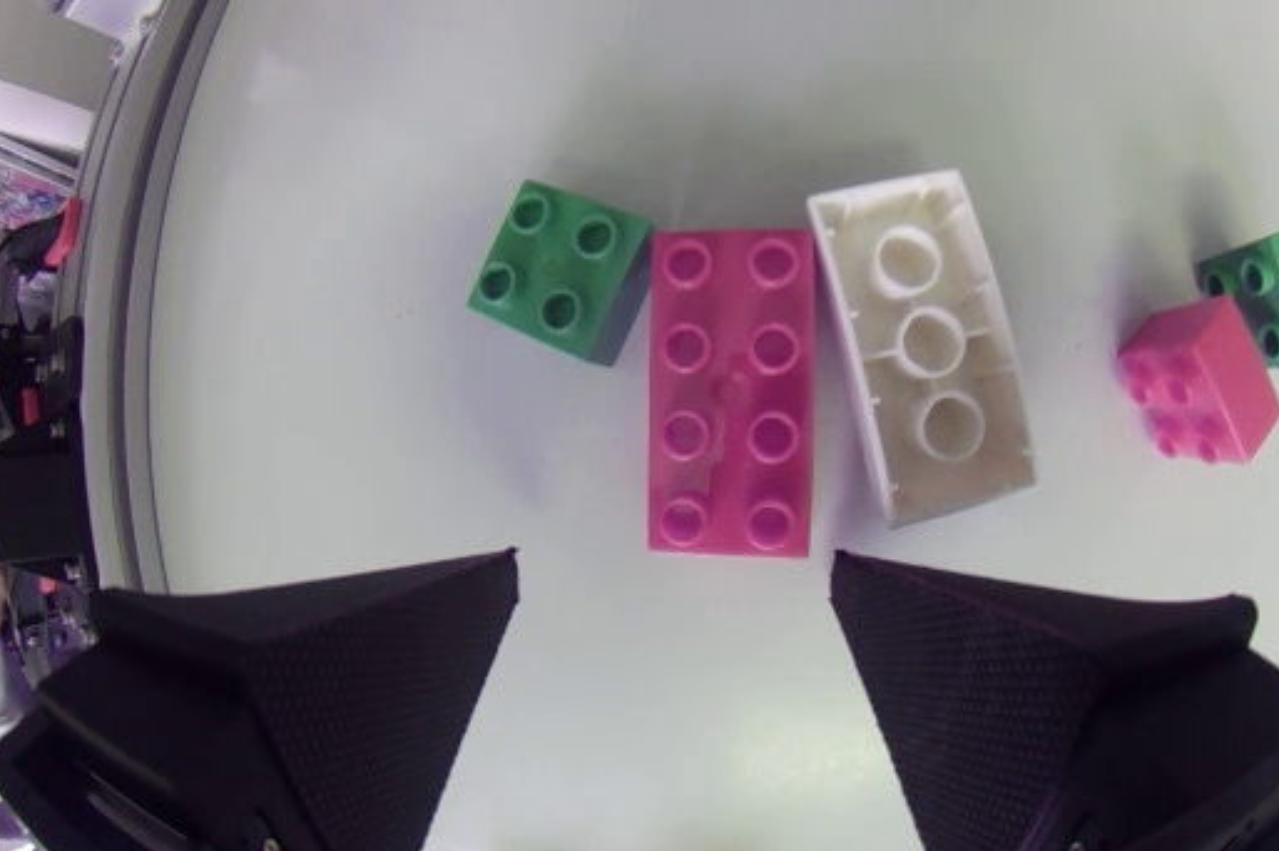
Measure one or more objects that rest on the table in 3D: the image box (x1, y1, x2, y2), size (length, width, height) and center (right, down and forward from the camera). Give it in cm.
green toy brick: [468, 182, 652, 366], [3.4, 3.1, 2.2], [-1.5, -3.2, 11.9] cm

